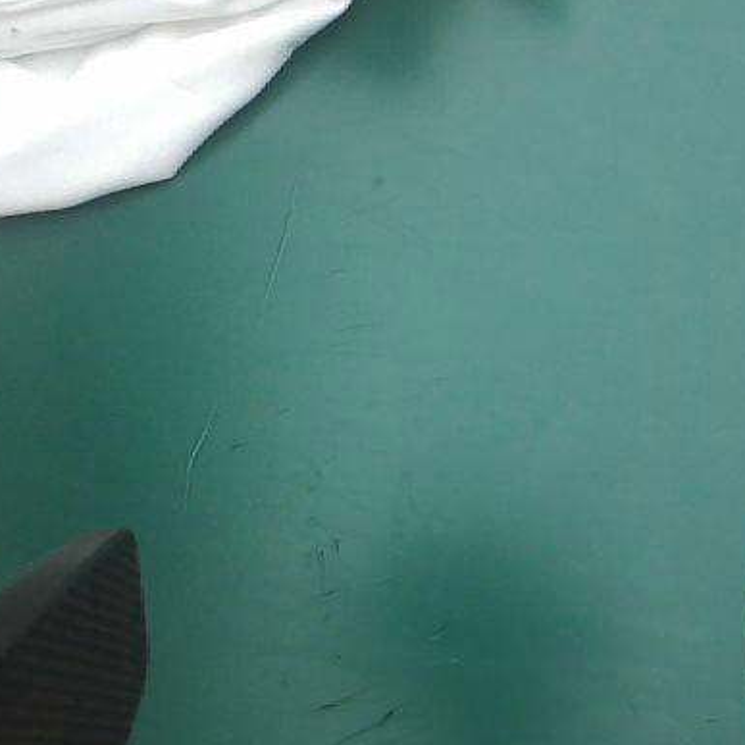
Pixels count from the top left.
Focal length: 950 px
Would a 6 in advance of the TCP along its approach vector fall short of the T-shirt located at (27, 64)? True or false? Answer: True.
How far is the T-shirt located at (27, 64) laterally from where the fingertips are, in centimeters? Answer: Left 14.9 cm.
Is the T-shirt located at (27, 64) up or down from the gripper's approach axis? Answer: Up.
